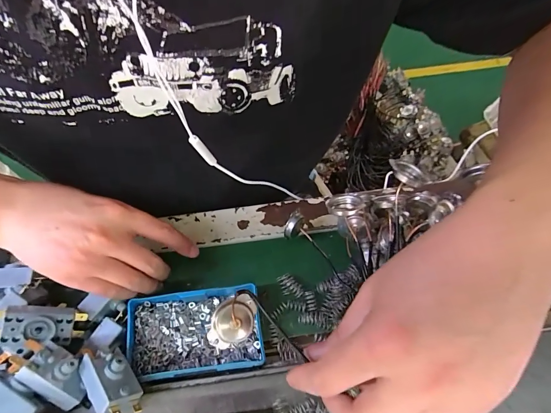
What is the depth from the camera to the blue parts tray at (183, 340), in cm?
28.3
